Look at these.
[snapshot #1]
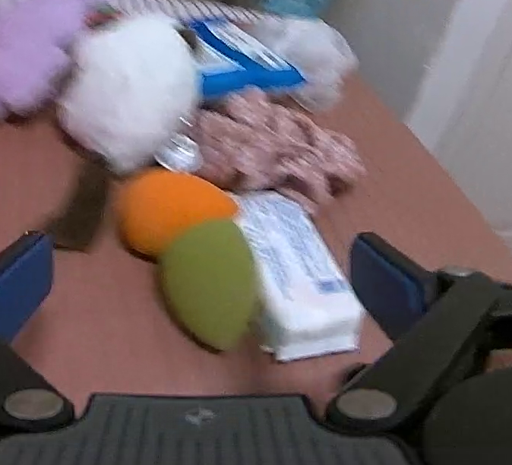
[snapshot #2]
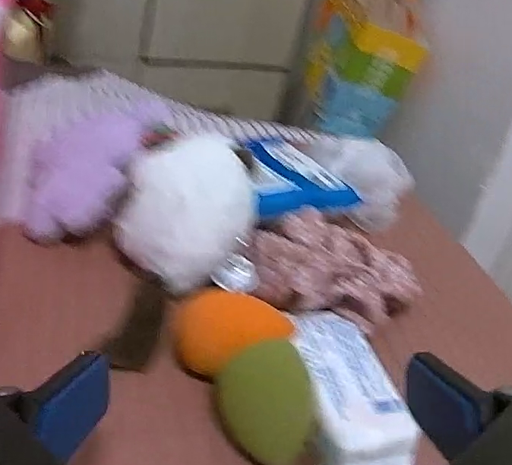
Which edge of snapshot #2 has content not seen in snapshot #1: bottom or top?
top

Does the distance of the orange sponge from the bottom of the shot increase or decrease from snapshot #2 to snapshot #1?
increase

